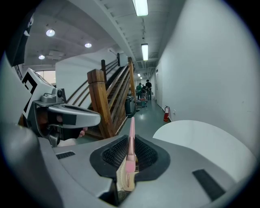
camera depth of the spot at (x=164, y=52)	1499 millimeters.
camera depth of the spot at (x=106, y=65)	3021 millimeters.
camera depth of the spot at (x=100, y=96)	710 millimeters.
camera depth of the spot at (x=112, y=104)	1070 millimeters.
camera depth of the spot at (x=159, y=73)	2543 millimeters.
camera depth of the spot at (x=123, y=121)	1834 millimeters.
